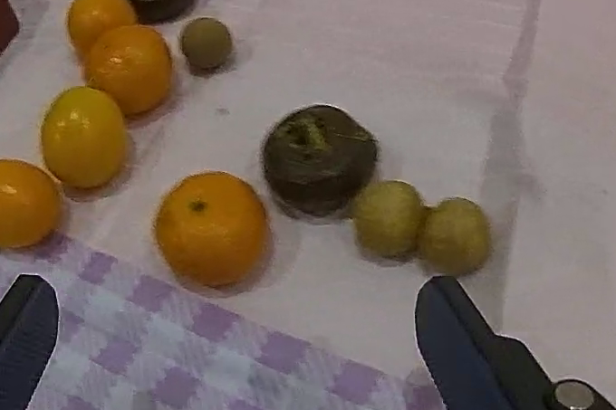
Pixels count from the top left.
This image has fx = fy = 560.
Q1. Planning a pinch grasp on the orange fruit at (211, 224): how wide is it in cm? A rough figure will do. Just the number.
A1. 4

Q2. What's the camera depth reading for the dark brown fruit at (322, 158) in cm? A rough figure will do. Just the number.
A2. 20

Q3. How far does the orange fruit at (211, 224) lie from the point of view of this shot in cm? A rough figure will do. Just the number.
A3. 18

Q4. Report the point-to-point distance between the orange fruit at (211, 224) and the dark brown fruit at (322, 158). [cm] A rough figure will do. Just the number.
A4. 5

